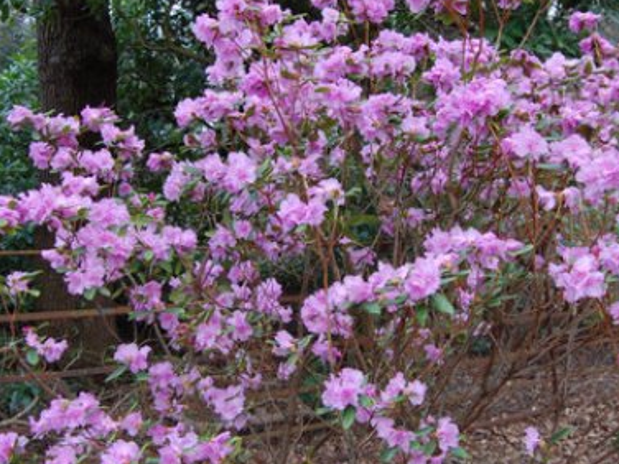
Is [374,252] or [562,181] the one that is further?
[374,252]

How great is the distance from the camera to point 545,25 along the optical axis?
4359 millimetres

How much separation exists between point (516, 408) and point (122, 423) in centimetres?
410

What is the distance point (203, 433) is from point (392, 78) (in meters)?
0.93

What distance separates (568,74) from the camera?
2158 millimetres

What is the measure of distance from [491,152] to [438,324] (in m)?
0.42

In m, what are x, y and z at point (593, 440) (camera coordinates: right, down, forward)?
(1.50, 1.10, 4.56)

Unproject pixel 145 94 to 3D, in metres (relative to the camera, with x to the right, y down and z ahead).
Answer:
(-0.97, -0.81, 5.11)

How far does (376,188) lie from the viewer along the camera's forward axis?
2.02m

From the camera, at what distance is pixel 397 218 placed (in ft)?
6.44

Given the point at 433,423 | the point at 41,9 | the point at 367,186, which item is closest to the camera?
the point at 433,423

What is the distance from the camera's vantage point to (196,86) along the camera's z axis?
4927 millimetres

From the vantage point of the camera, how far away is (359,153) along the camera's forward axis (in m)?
2.01

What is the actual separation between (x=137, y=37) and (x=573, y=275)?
392 cm

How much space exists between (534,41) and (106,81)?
7.31 ft

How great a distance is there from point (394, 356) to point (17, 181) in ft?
11.7

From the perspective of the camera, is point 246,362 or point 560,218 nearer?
point 560,218

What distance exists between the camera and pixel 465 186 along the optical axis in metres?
2.03

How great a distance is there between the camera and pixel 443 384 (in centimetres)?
186

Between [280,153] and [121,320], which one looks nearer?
[280,153]

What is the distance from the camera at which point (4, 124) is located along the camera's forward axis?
5.08 m

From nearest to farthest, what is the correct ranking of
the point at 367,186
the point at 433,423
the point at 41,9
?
1. the point at 433,423
2. the point at 367,186
3. the point at 41,9

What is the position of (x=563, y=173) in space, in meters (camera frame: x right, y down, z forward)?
(0.53, -0.12, 1.82)
